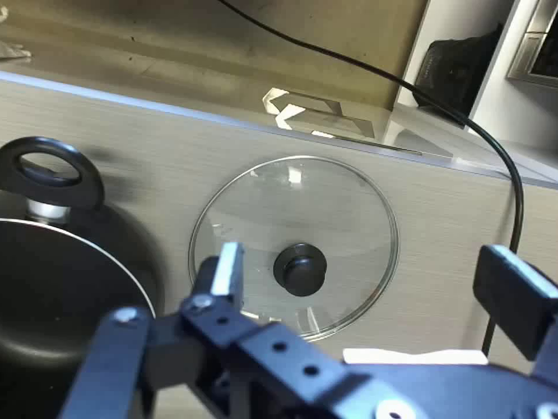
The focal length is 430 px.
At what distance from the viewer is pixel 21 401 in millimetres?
459

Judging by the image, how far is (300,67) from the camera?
1.068 meters

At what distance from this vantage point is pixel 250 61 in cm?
104.6

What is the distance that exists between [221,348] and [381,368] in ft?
0.120

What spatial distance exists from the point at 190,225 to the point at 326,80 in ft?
2.427

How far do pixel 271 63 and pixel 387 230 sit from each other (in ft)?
2.246

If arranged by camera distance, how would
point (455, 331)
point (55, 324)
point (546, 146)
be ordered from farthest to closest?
1. point (546, 146)
2. point (455, 331)
3. point (55, 324)

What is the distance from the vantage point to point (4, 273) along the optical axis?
46.8 cm

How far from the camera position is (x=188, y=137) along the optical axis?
1.435 ft

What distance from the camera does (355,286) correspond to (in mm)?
534

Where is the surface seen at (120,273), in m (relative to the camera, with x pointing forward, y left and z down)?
(0.485, 0.180, 0.073)

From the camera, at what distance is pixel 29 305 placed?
48.6 cm

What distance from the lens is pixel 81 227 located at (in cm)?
37.4

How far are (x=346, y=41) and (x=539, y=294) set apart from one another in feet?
3.444

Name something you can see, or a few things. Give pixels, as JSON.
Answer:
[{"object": "black cord", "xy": [504, 157]}]

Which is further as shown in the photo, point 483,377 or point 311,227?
point 311,227

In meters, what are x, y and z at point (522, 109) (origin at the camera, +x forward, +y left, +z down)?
(0.889, -0.506, -0.209)

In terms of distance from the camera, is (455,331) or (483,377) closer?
(483,377)
